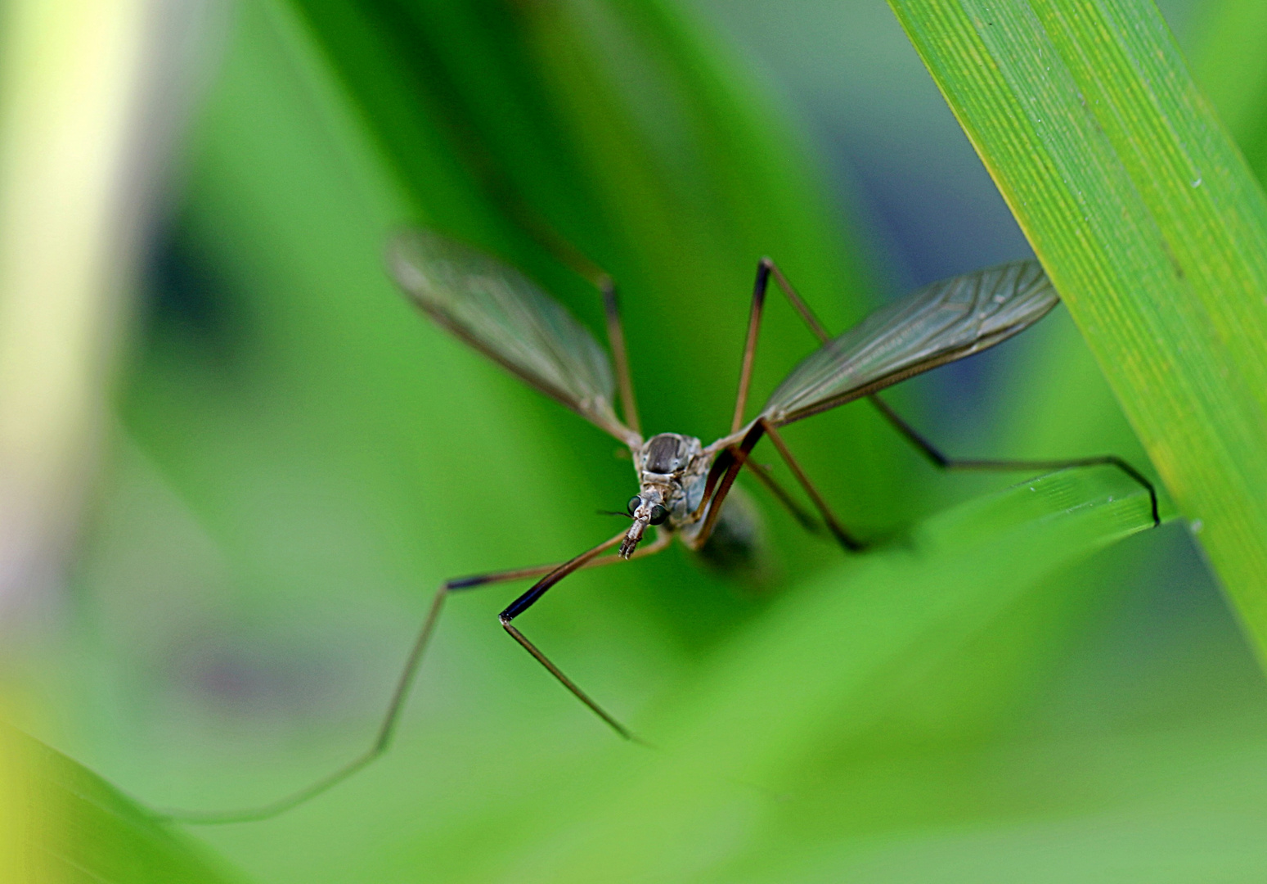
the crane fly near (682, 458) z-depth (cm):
5.7
